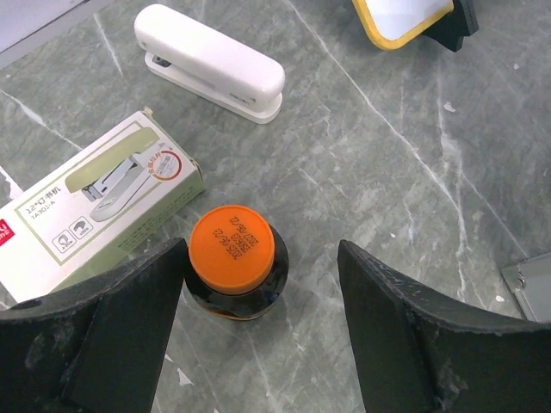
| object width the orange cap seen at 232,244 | 27 mm |
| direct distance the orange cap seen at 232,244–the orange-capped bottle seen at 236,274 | 10 mm |
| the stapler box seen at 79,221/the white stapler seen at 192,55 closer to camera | the stapler box |
